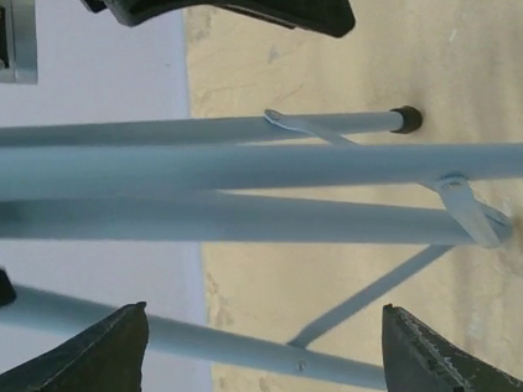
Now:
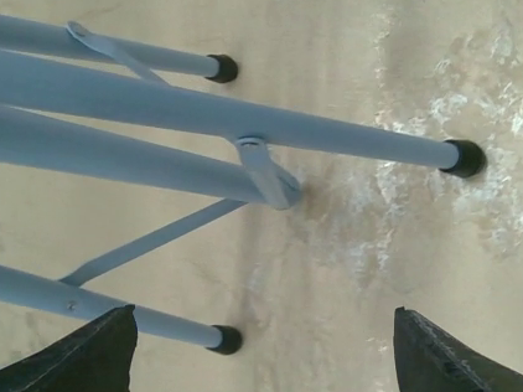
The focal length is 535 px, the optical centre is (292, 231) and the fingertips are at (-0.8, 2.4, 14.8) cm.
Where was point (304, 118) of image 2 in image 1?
[502, 148]
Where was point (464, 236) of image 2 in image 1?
out of view
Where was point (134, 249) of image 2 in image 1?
[350, 307]
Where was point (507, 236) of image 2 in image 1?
out of view
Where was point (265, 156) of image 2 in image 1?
[469, 195]
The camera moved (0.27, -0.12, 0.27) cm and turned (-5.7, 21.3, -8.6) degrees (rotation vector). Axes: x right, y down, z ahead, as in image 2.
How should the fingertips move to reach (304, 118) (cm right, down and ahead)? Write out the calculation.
Match in image 1: (502, 148)
Lens distortion: small
Corrected for the turn = (502, 148) rotated by (5.7, -21.3, 8.6) degrees = (309, 117)
Shift in x = 309 - 304 = 5 px, too small to triangulate
Estimated depth ≈ 20.0 cm
Right of the camera = (x - centre x) * depth / focal length = (304 - 292) * 20.0 / 535 = 0.4 cm
Down from the camera = (y - centre y) * depth / focal length = (118 - 231) * 20.0 / 535 = -4.2 cm
Offset = (right, down, depth) - fingertips = (0.4, -4.2, 20.0) - (-0.8, 2.4, 14.8) = (1.2, -6.6, 5.2) cm
Between the fingers? no
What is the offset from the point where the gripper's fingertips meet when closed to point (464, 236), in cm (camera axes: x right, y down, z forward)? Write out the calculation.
Match in image 1: out of view, so can't triangulate
Estimated depth ≈ 29.5 cm
Right of the camera = (x - centre x) * depth / focal length = (464 - 292) * 29.5 / 535 = 9.5 cm
Down from the camera = (y - centre y) * depth / focal length = (236 - 231) * 29.5 / 535 = 0.3 cm
Offset = (right, down, depth) - fingertips = (9.5, 0.3, 29.5) - (-0.8, 2.4, 14.8) = (10.3, -2.1, 14.7) cm
Between the fingers? no
